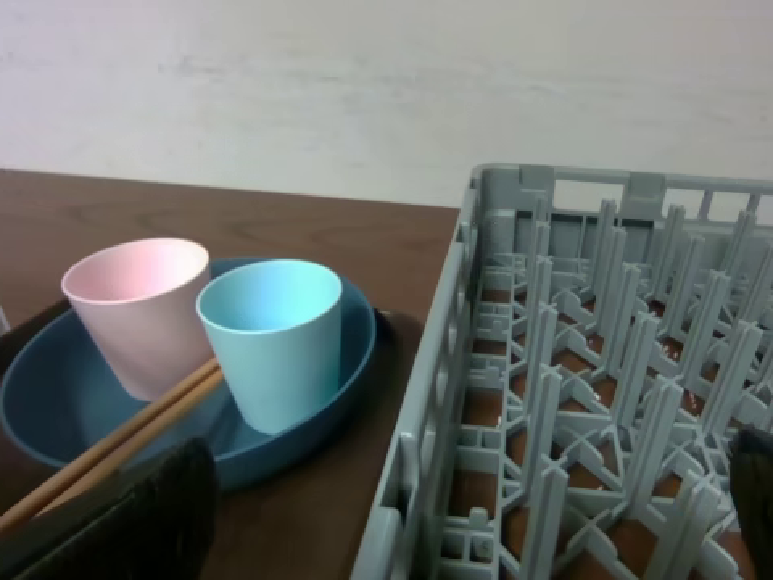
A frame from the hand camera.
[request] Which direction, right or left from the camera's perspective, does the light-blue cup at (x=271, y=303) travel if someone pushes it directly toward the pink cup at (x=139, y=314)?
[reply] left
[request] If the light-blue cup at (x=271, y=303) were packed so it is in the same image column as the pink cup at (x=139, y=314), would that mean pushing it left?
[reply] yes
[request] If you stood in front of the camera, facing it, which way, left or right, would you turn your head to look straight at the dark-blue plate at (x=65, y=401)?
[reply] right
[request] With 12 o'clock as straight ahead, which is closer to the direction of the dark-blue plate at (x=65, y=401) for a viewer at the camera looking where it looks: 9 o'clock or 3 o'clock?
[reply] 9 o'clock
